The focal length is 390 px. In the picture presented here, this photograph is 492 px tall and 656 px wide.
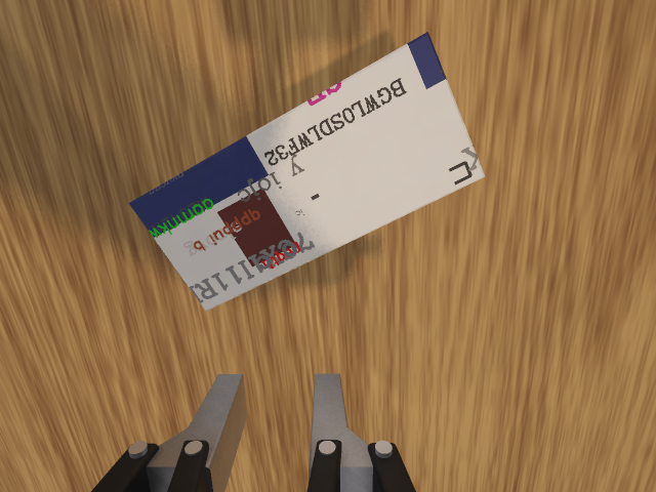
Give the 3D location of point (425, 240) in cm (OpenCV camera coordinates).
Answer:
(6.5, -0.4, 25.6)

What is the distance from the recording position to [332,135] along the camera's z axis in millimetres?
148

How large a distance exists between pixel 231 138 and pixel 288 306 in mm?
120

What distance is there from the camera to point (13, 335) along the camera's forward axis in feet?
0.96

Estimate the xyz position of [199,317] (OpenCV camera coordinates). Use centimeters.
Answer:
(-9.3, 5.2, 28.2)

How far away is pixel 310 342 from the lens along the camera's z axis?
28.7 cm

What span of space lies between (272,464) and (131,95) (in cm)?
30.1

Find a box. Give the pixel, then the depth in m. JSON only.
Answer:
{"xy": [315, 177], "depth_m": 0.153}

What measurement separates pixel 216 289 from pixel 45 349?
0.21 metres

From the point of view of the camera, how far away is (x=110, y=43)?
8.68 inches

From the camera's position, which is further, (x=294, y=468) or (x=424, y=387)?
(x=294, y=468)

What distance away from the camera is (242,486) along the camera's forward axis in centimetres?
34.1

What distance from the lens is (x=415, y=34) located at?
214 mm

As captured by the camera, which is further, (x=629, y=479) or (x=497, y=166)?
(x=629, y=479)

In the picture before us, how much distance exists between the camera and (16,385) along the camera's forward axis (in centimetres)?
30.9

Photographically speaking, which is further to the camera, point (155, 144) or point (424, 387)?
point (424, 387)

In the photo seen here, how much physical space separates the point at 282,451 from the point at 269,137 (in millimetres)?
278

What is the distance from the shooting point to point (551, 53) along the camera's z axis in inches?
8.49
